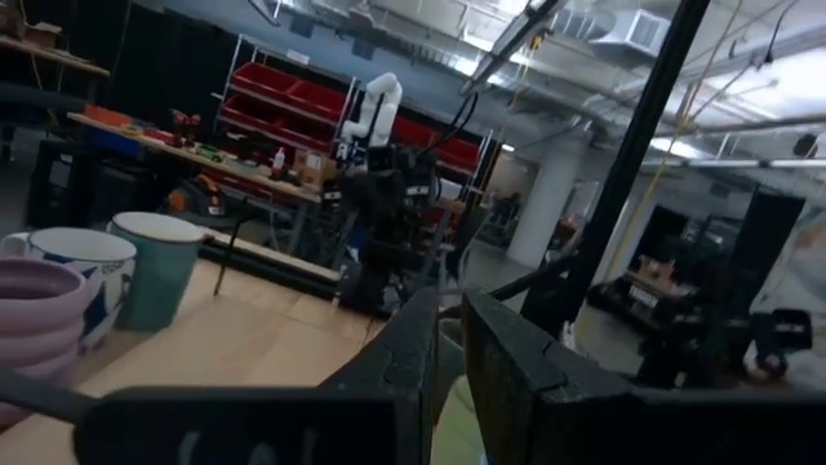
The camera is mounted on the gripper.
<question>Teleop check — nudging the hand 61 cm forward, would it still be short of the white patterned mug near [90, 251]? Return a boolean.</question>
<answer>false</answer>
<question>What's the sideways correction so the jaws line up with the white patterned mug near [90, 251]? Roughly is fine.</question>
<answer>left 31 cm</answer>
<question>In this wrist-cam shot, is the blue mug near [168, 238] on the left or the right side of the fingers?</question>
<answer>left</answer>
<question>How far does the blue mug near [168, 238] lie from the point of view of this shot? Roughly is fine.</question>
<answer>45 cm</answer>
